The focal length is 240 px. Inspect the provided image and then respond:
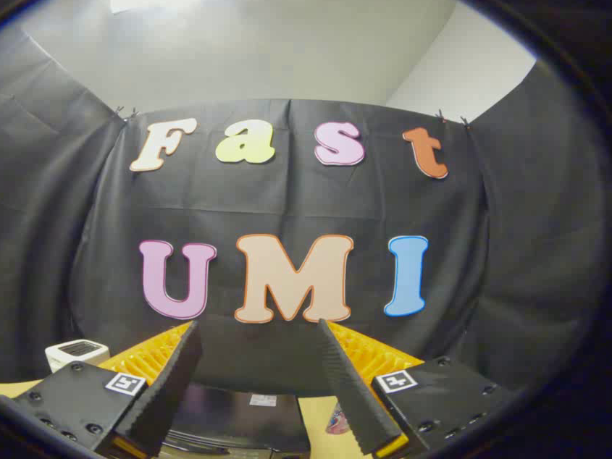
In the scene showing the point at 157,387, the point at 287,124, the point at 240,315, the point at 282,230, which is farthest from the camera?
the point at 287,124

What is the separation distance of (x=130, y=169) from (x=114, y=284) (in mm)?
561

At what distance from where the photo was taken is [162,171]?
778mm

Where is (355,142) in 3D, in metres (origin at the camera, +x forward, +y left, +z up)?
(0.857, -0.204, 0.385)

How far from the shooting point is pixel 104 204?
0.71 m

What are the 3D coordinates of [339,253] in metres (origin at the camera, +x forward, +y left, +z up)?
(0.697, -0.100, -0.082)

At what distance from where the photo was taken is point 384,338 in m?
0.65

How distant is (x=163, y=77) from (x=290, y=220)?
217.5 cm

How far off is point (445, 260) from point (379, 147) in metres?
0.54

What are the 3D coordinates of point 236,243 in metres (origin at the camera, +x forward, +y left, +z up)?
(0.685, 0.206, -0.049)

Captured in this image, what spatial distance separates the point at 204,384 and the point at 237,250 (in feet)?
1.73

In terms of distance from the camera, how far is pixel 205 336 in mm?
601

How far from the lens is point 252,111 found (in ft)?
2.99

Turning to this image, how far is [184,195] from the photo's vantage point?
741 millimetres

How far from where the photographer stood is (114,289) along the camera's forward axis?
61.6cm

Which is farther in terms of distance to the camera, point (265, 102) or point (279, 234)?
point (265, 102)

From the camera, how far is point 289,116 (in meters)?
0.90

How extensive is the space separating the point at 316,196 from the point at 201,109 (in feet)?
2.52

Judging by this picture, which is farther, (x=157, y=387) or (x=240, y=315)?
(x=240, y=315)

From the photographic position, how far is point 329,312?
64.7 centimetres

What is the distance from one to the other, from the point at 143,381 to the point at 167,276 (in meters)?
0.72

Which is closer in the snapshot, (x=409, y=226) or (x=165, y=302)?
(x=165, y=302)

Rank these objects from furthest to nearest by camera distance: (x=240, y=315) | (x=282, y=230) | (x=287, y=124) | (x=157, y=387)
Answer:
(x=287, y=124) > (x=282, y=230) > (x=240, y=315) > (x=157, y=387)
